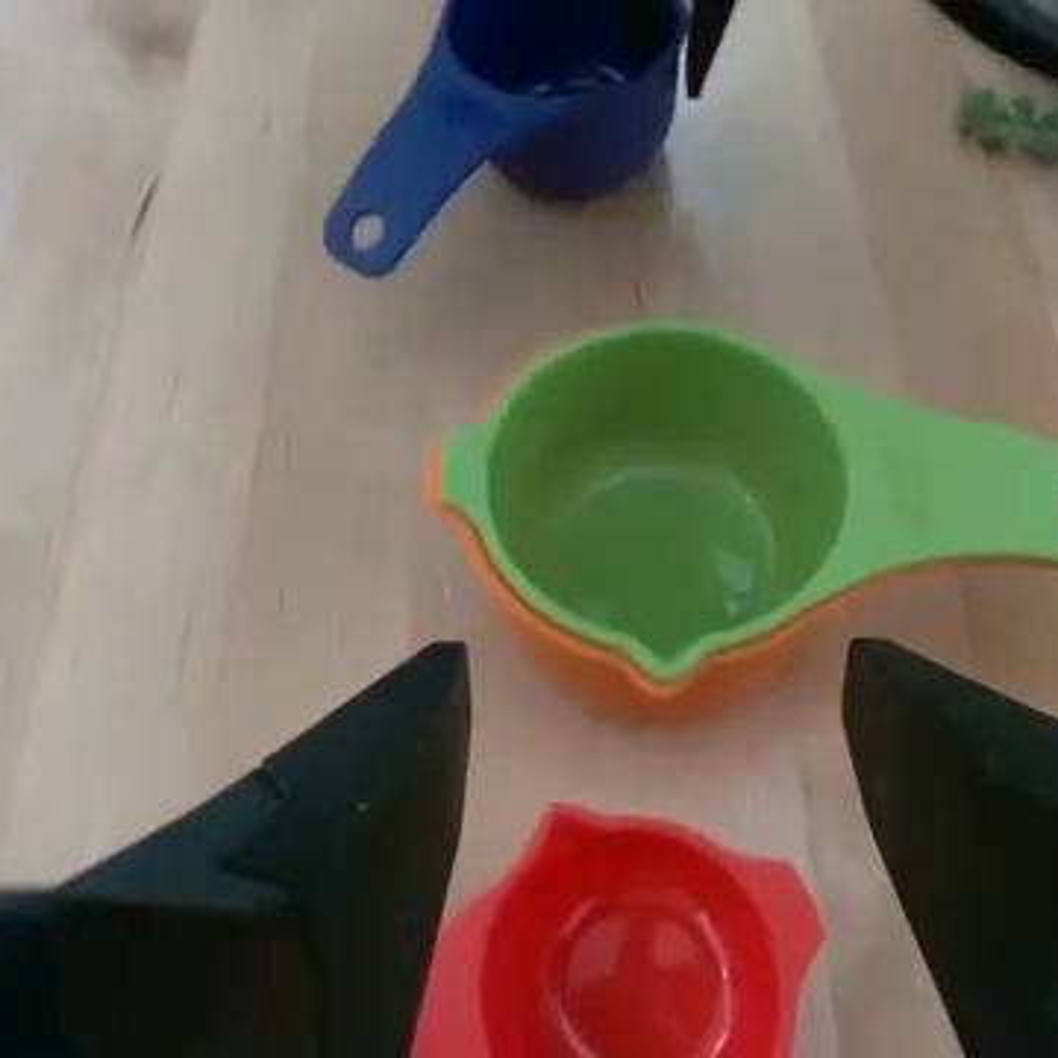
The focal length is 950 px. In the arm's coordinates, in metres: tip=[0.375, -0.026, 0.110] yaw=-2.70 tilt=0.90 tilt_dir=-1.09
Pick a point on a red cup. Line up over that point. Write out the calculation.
Red cup: pixel (630, 953)
Spot straight below the gripper: (652, 863)
Error right in the image ~ -0.005 m
Error up in the image ~ -0.014 m
Image right, in the arm's axes = (cos(yaw), sin(yaw)) = (cos(-2.70), sin(-2.70)) = (-0.904, -0.427)
Image up, in the arm's axes = (-sin(yaw), cos(yaw)) = (0.427, -0.904)
Move = error right * image right + error up * image up = -0.005 * (-0.904, -0.427) + (-0.014) * (0.427, -0.904) = (-0.001, 0.015) m
Goal = tip + move = (0.375, -0.026) + (-0.001, 0.015) = (0.374, -0.011) m
Length of the move = sqrt((-0.001)**2 + 0.015**2) = 0.015 m
Lined up already (within 0.02 m)? 0.015 < 0.02, so yes
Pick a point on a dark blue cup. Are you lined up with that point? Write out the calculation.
Dark blue cup: pixel (565, 119)
Spot straight below the gripper: (652, 863)
Error right in the image ~ -0.018 m
Error up in the image ~ 0.204 m
Image right, in the arm's axes = (cos(yaw), sin(yaw)) = (cos(-2.70), sin(-2.70)) = (-0.904, -0.427)
Image up, in the arm's axes = (-sin(yaw), cos(yaw)) = (0.427, -0.904)
Move = error right * image right + error up * image up = -0.018 * (-0.904, -0.427) + 0.204 * (0.427, -0.904) = (0.103, -0.177) m
Goal = tip + move = (0.375, -0.026) + (0.103, -0.177) = (0.478, -0.203) m
Length of the move = sqrt(0.103**2 + (-0.177)**2) = 0.205 m
Lined up (within 0.02 m)? 0.205 >= 0.02, so no
